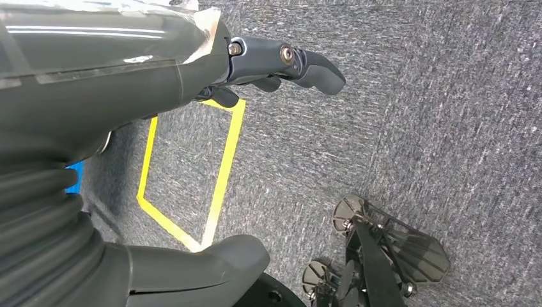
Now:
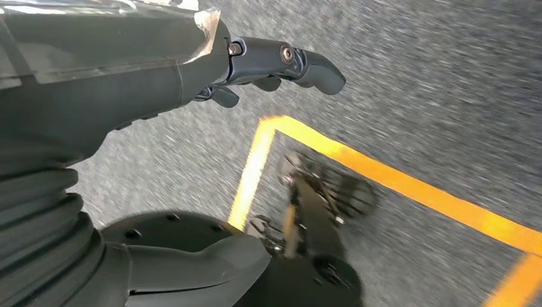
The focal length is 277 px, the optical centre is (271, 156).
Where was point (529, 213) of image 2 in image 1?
out of view
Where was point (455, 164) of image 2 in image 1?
out of view
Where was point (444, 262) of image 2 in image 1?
out of view
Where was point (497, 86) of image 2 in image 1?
out of view
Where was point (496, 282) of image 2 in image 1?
out of view
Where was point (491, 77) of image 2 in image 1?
out of view
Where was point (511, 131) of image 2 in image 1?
out of view
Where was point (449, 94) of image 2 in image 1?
out of view
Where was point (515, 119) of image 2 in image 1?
out of view
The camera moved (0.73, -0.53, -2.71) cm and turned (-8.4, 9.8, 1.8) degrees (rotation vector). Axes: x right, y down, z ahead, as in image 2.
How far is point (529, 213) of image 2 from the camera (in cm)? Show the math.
In image 1: out of view, so can't triangulate
Depth: about 40.1 cm
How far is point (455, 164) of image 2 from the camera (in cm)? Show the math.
In image 1: out of view, so can't triangulate
Depth: about 43.2 cm
